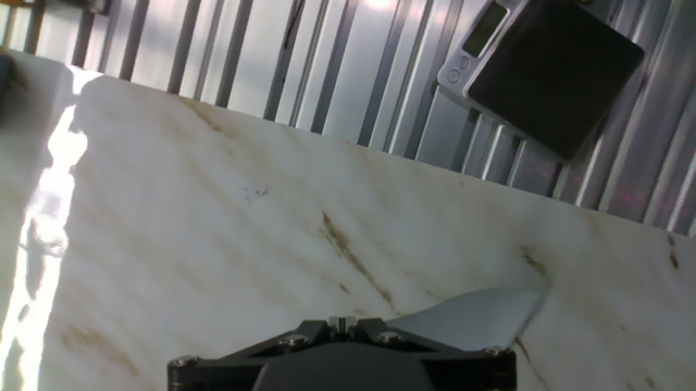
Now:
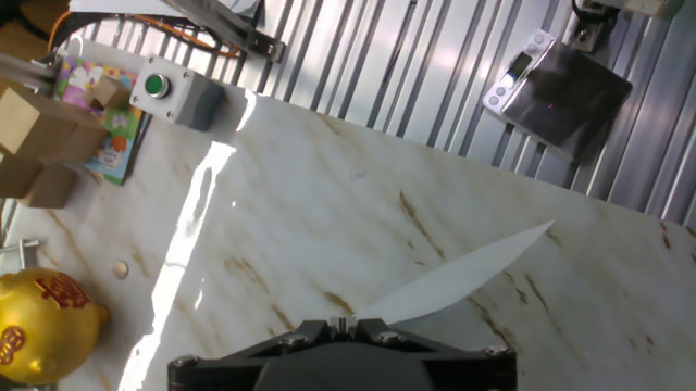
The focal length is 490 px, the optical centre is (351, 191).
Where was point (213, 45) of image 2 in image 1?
out of view
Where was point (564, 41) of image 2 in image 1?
out of view
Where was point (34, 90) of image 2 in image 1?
out of view
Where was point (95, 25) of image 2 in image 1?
out of view
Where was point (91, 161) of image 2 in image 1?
out of view
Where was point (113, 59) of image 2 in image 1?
out of view
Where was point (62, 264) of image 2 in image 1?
out of view
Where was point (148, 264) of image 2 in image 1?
out of view
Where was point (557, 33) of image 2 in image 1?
out of view
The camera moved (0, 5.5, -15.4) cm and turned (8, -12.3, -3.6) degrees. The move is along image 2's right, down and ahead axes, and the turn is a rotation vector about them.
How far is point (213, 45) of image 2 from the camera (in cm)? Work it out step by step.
Match in image 1: out of view, so can't triangulate
Estimated depth ≈ 67.4 cm
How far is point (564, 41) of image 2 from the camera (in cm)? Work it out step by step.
Match in image 1: out of view, so can't triangulate
Estimated depth ≈ 57.0 cm
